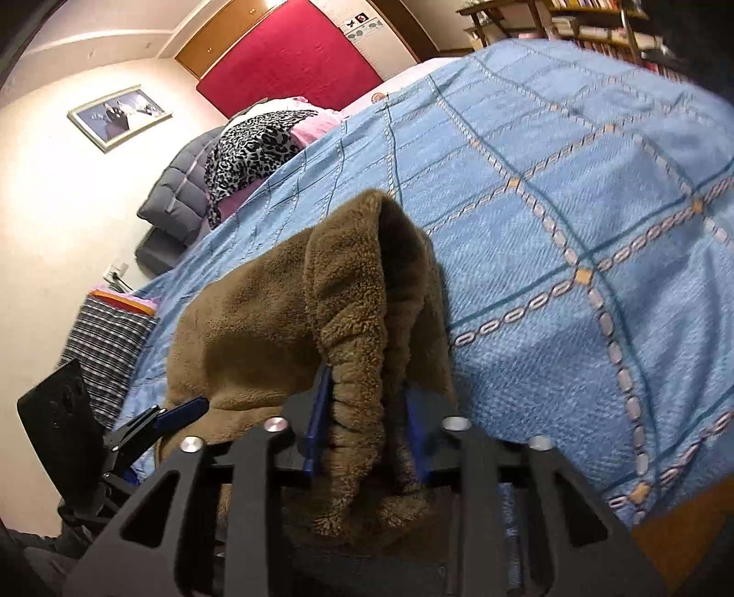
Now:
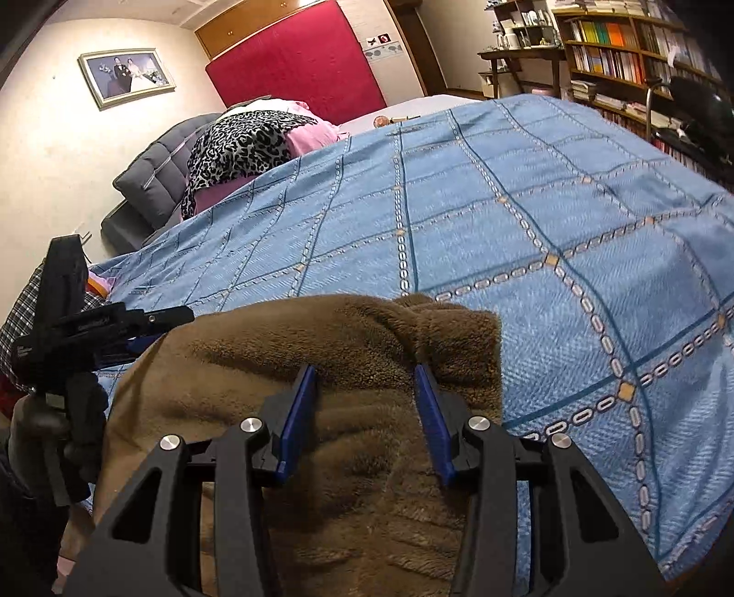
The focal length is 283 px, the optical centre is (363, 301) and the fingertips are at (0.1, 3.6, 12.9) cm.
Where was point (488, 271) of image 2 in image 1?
[459, 205]
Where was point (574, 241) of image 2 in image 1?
[534, 162]
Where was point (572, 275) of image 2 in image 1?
[530, 190]
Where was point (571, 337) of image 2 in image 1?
[525, 238]
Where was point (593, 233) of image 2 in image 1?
[553, 151]
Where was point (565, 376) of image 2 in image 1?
[521, 271]
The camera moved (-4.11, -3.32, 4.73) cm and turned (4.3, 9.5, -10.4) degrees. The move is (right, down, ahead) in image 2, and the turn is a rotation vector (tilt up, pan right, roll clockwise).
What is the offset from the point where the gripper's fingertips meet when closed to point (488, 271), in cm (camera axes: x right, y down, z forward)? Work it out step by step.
Match in image 1: (459, 205)
Lens distortion: small
Corrected for the turn = (459, 205) rotated by (-4.3, -9.5, 10.4) degrees = (421, 245)
Parallax in x = 421 - 488 = -67 px
Pixels from centre = 421 - 363 = 58 px
Depth = (focal length · move right - pixels from centre · move ahead) / parallax = (283 · (-4.11) - 58 · 4.73) / (-67) = (-1163.13 - 274.34) / (-67) = -1437.47 / (-67) = 21.5 cm
Right of the camera ≈ 10.3 cm
Down from the camera ≈ -2.5 cm
From the fingertips = (right, down, depth) - fingertips = (10.3, -2.5, 21.5) - (0.1, 3.6, 12.9) = (10.2, -6.1, 8.6) cm
Would the fingertips close on that exact spot? no
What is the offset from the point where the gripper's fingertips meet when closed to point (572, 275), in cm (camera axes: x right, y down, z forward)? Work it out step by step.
Match in image 1: (530, 190)
Lens distortion: too large to triangulate
Depth by eye ≈ 16.9 cm
Right of the camera ≈ 15.8 cm
Down from the camera ≈ -2.0 cm
From the fingertips = (right, down, depth) - fingertips = (15.8, -2.0, 16.9) - (0.1, 3.6, 12.9) = (15.7, -5.6, 4.0) cm
Would the fingertips close on that exact spot? no
